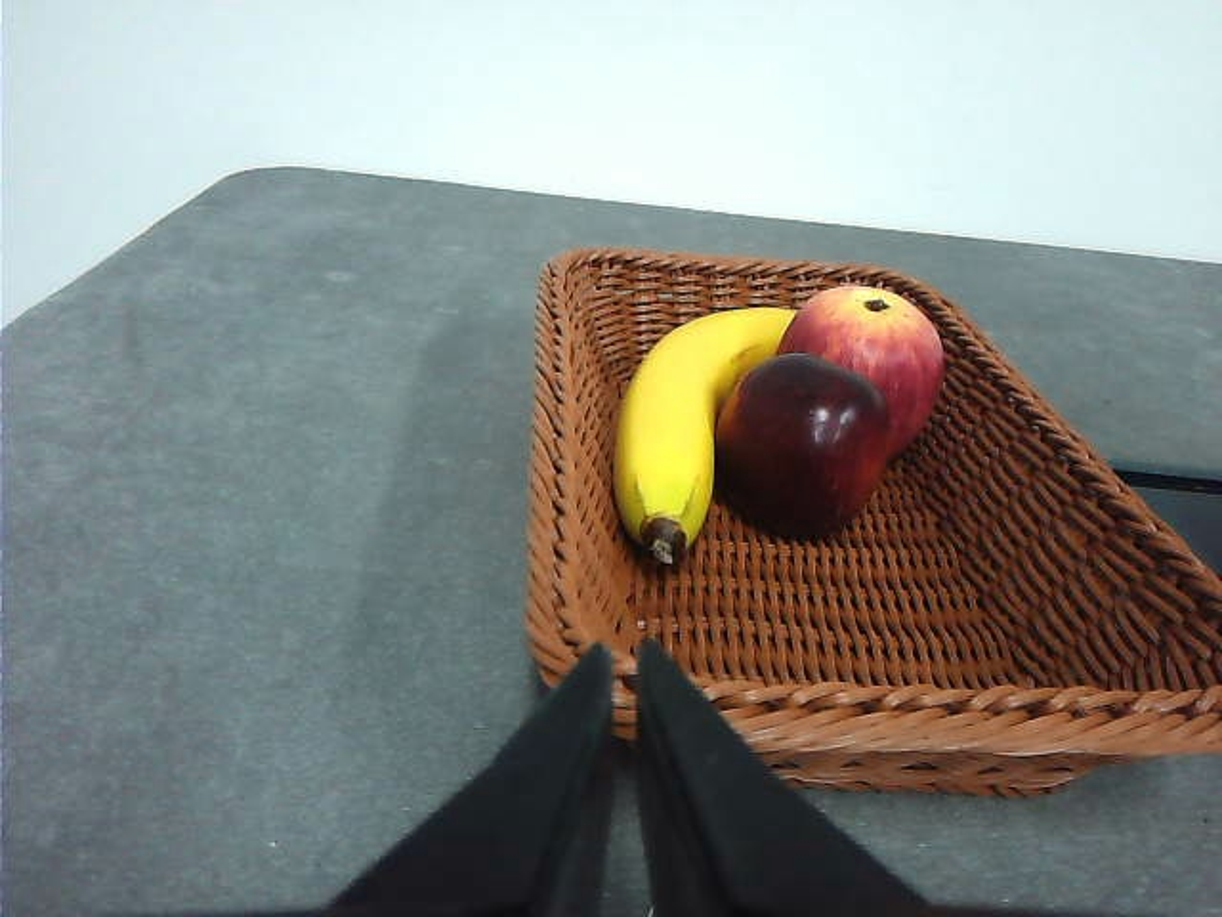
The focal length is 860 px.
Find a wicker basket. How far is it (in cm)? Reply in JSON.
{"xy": [1003, 631], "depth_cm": 29.7}
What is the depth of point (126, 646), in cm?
27.0
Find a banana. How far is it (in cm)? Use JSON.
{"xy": [684, 377], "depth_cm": 34.4}
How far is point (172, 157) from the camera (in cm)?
67.1
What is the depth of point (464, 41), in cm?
63.8
